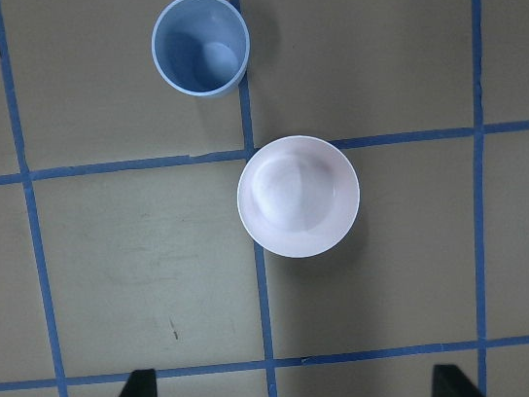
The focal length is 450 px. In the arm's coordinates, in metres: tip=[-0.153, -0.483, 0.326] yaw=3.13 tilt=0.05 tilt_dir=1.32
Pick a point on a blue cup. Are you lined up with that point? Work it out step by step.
Blue cup: at (200, 37)
Going straight down, the gripper lands at: (271, 221)
Offset right in the image ≈ -0.070 m
Offset up in the image ≈ 0.187 m
Image right, in the arm's axes = (cos(yaw), sin(yaw)) = (cos(3.13), sin(3.13)) = (-1.000, 0.012)
Image up, in the arm's axes = (-sin(yaw), cos(yaw)) = (-0.012, -1.000)
Move = offset right × image right + offset up × image up = -0.070 × (-1.000, 0.012) + 0.187 × (-0.012, -1.000) = (0.068, -0.188) m
Goal = tip + move = (-0.153, -0.483) + (0.068, -0.188) = (-0.085, -0.671) m
Distance to move = √(0.068² + (-0.188)²) = 0.200 m
Lined up (within 0.02 m)? 0.200 ≥ 0.02, so no
